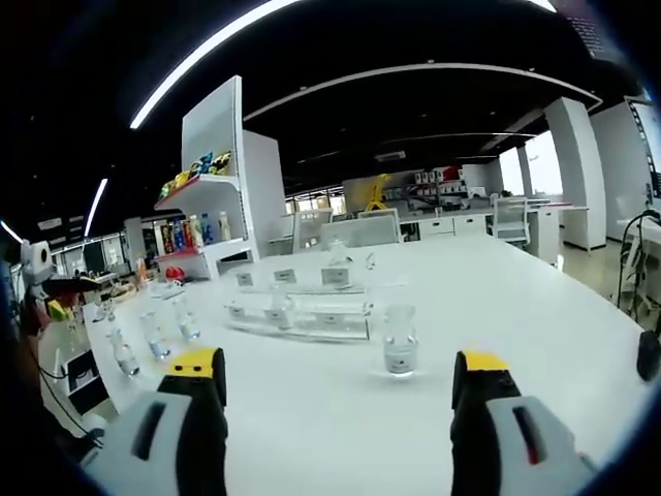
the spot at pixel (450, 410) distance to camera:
6.2 inches
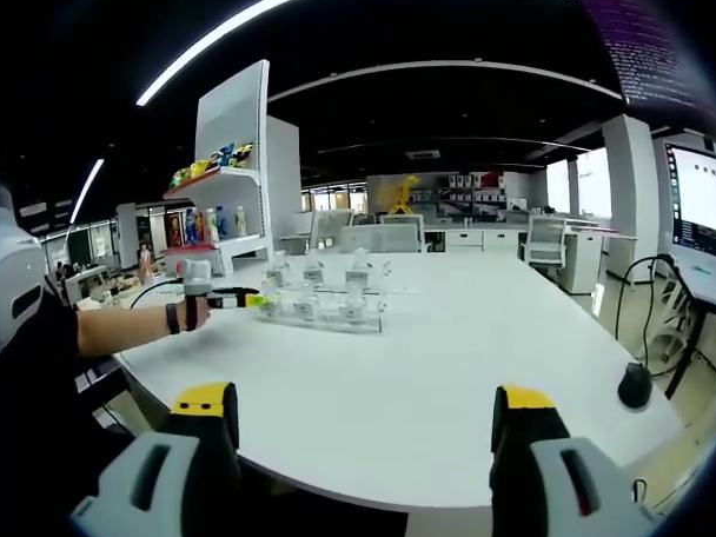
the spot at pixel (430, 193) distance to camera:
219.6 inches
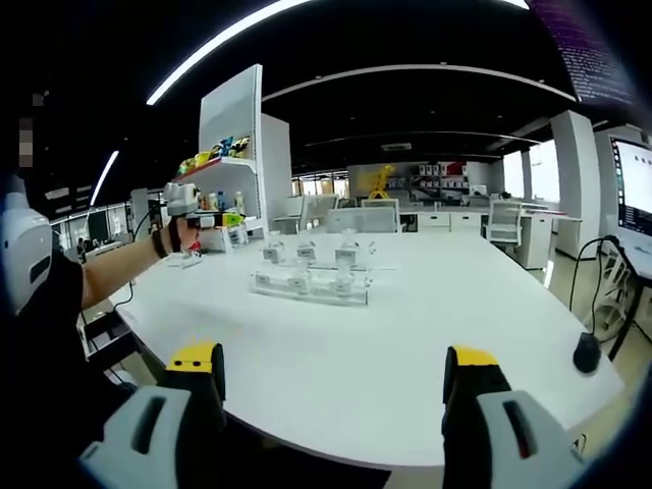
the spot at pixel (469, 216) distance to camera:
85.2 inches
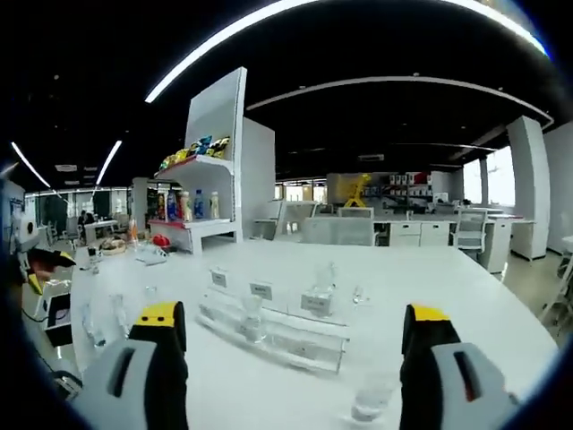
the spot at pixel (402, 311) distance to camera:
14.1 inches
